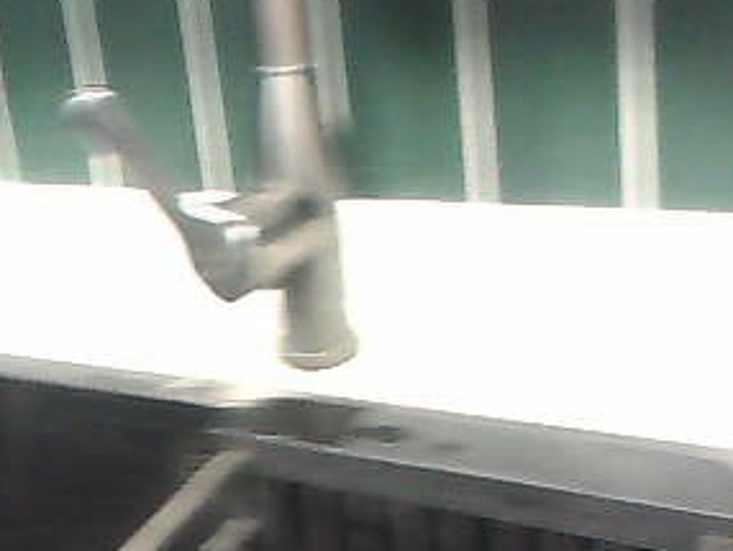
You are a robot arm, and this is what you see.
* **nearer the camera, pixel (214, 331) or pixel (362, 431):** pixel (362, 431)
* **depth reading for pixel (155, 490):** 55.1 centimeters
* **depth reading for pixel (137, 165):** 49.3 centimeters
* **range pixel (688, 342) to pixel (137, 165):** 26.6 centimeters
